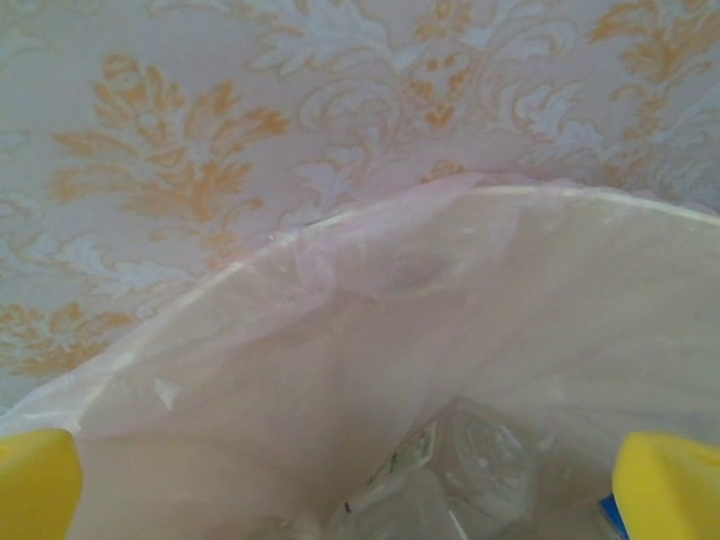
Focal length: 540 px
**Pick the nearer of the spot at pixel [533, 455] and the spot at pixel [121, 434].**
The spot at pixel [121, 434].

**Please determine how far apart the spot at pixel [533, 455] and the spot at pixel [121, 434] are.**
Approx. 8.2 inches.

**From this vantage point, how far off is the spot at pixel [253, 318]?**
Approx. 6.9 inches.

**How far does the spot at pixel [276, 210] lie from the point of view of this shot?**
Approx. 6.3 inches.

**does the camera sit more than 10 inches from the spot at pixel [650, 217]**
No.

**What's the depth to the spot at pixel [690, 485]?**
Approx. 3.0 inches.

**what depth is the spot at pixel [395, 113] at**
Approx. 5.6 inches.

